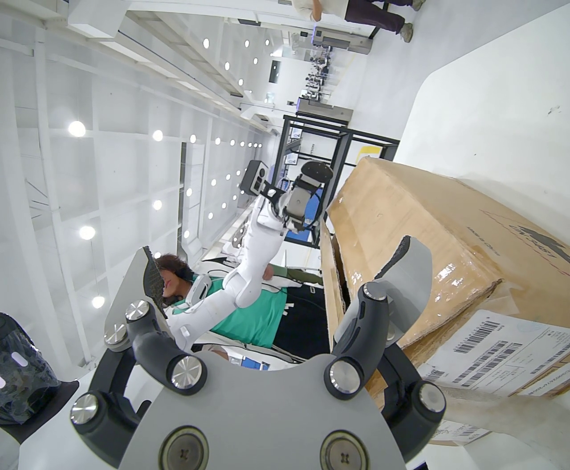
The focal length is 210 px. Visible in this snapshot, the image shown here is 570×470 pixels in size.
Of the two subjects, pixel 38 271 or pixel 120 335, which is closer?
pixel 120 335

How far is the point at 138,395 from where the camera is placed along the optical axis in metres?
0.374

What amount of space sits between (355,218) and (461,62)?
0.390 meters

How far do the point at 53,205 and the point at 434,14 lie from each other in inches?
192.28

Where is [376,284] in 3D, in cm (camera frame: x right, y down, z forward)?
(3.7, 2.1, 7.7)

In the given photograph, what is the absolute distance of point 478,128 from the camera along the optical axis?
304 mm

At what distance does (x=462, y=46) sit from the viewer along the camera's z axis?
1253 mm

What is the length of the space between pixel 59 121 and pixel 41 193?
3.260ft

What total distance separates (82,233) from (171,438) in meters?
4.486

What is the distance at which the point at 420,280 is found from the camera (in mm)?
77

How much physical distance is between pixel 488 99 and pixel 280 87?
6.069 m

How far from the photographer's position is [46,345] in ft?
9.799

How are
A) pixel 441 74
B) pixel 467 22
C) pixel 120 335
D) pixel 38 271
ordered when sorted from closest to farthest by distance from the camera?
pixel 120 335 < pixel 441 74 < pixel 467 22 < pixel 38 271

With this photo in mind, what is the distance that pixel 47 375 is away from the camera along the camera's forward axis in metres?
0.408

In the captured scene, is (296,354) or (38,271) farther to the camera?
(38,271)

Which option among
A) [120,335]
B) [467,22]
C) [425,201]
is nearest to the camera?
[120,335]

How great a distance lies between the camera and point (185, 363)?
6.1cm

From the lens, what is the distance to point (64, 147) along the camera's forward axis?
2.796 meters

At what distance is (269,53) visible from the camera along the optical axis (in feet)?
16.732

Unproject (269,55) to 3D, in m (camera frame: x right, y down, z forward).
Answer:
(-0.153, -4.287, 5.111)

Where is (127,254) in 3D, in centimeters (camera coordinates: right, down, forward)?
(-295.4, 52.8, 418.6)

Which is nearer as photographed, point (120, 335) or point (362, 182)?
point (120, 335)

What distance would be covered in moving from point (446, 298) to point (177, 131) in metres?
5.348
